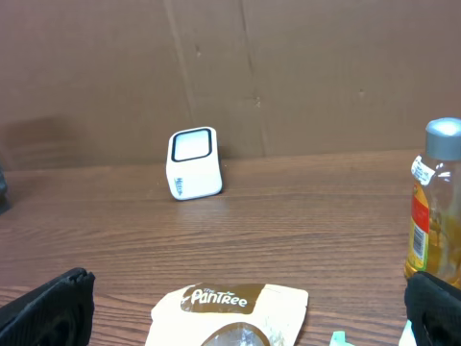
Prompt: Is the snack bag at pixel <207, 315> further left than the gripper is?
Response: Yes

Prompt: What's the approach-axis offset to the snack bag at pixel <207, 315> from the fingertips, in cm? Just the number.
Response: 12.2

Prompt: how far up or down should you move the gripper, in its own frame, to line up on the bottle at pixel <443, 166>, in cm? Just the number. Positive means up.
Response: -2.5

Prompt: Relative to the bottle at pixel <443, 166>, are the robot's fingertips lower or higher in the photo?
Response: Lower

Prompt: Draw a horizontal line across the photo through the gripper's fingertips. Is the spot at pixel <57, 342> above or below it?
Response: Below

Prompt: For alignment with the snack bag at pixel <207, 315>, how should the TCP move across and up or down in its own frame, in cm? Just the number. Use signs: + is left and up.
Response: 4.4, -15.5

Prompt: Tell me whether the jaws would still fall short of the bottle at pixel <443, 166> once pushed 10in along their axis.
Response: No

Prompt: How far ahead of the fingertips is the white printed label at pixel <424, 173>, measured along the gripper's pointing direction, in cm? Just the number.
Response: 15.6

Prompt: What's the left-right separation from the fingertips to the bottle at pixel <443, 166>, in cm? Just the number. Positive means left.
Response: -14.3

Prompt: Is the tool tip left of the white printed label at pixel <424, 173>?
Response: Yes

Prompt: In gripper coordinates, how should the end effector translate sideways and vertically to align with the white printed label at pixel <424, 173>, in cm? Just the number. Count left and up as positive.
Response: -13.3, -3.4

